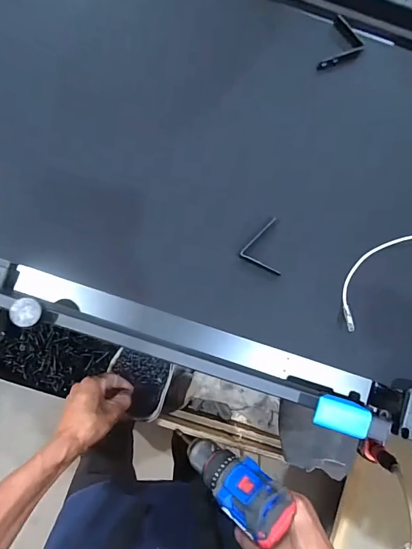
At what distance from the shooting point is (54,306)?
396mm

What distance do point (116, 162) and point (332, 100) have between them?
32.1 centimetres

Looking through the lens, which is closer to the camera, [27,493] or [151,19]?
[27,493]

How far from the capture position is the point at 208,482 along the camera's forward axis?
0.430m

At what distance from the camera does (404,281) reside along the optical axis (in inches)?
16.55

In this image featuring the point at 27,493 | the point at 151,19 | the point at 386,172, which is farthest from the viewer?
the point at 151,19

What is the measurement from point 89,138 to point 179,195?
0.153 m

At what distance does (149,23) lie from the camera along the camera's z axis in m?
0.538

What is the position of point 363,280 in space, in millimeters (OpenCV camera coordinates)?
(177, 7, 423)

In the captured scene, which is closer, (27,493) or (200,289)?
(27,493)

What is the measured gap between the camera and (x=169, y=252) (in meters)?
0.599

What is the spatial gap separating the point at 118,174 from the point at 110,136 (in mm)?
56

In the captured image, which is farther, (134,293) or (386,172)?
(134,293)

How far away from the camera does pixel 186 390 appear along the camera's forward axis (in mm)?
730

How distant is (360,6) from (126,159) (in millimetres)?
366

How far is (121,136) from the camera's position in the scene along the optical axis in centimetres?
56.6

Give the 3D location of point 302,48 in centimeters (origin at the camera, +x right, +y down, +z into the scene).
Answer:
(13.4, -31.2, 52.2)

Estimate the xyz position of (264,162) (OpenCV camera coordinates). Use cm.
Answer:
(8.8, -16.9, 57.0)

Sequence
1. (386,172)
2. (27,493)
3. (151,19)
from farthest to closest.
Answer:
1. (151,19)
2. (386,172)
3. (27,493)

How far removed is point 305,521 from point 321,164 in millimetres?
445

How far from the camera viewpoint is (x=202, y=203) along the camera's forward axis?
1.957ft

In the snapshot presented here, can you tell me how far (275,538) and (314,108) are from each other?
0.527m

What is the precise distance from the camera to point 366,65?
1.605 feet
